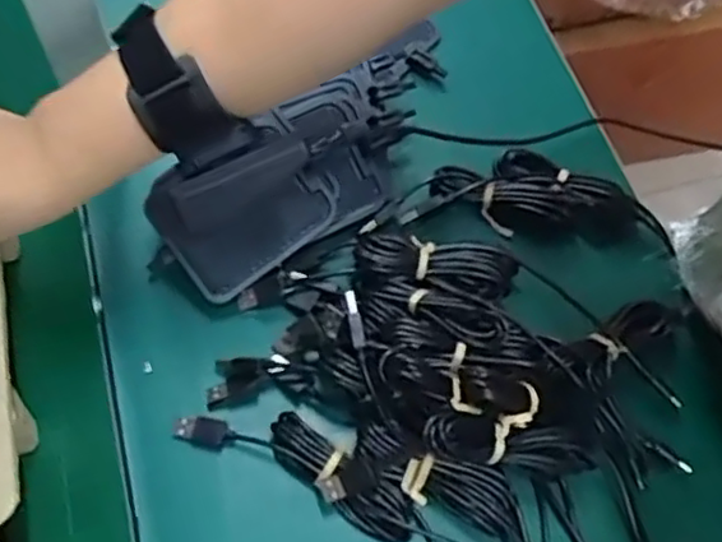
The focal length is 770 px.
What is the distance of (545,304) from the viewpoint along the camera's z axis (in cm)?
47.1

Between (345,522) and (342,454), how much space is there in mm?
39

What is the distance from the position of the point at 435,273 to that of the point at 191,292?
14.7 centimetres

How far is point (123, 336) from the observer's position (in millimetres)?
472

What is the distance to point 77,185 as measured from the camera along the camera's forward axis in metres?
0.344

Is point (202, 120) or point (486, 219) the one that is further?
point (486, 219)

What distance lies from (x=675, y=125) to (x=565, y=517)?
993 millimetres

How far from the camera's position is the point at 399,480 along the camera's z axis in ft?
1.355

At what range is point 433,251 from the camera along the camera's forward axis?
0.468 m

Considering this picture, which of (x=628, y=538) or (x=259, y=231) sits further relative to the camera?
(x=259, y=231)

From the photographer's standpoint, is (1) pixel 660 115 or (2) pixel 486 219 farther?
(1) pixel 660 115

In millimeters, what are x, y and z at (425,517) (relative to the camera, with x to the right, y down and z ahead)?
(32, 128, 414)

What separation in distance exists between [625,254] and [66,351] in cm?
35.1

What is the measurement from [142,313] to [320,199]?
132mm

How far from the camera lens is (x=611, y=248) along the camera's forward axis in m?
0.501

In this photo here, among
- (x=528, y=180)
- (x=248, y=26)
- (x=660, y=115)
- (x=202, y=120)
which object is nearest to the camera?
(x=248, y=26)

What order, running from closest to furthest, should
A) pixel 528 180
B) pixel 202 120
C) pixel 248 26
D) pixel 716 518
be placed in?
pixel 248 26 < pixel 202 120 < pixel 716 518 < pixel 528 180

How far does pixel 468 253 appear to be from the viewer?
0.473 m

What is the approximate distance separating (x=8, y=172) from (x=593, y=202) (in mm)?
337

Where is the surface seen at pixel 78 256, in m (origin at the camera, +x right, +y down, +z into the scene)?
(-0.180, -0.009, 0.475)

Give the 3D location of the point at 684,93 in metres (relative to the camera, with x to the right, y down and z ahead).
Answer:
(0.485, -0.270, 1.235)

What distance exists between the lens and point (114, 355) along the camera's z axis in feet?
1.544

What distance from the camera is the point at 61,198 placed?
346 millimetres
